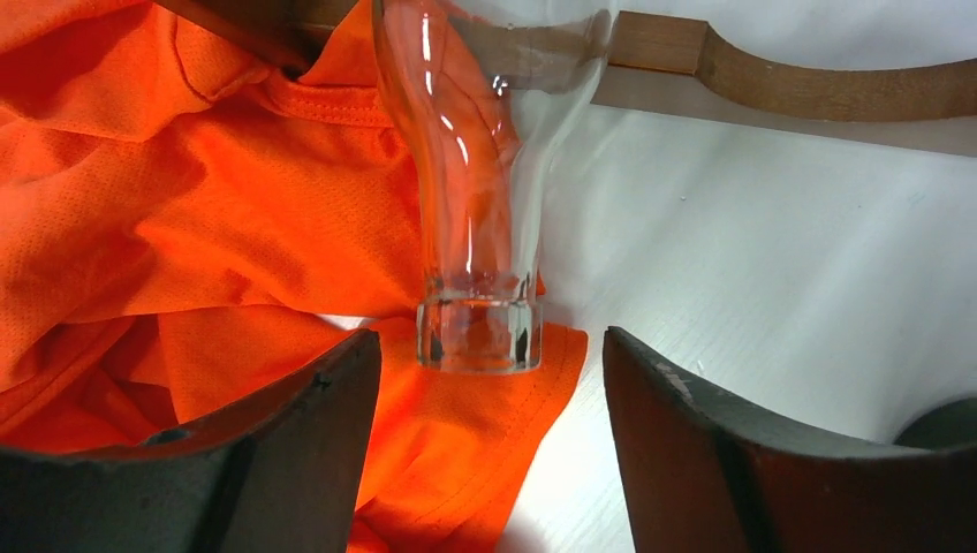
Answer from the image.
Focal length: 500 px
Q1. Hey, is the hand aimed at the orange cloth at 209,183 to within about 5 cm? Write 1 for yes and 0 for no.
A1. 0

Q2. Estimate how much forward motion is left before the fingertips come level with the orange cloth at 209,183.
A2. 6.3 cm

